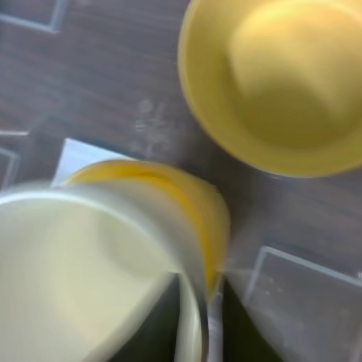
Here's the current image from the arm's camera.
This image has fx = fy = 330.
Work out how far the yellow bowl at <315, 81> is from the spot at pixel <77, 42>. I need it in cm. 18.0 centimeters
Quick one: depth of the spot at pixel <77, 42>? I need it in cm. 25.6 centimeters
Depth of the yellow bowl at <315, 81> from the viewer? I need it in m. 0.192 meters
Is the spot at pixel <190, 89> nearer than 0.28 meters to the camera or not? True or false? true
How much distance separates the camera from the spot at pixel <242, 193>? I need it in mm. 220 millimeters
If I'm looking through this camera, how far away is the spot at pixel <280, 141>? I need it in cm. 19.5 centimeters
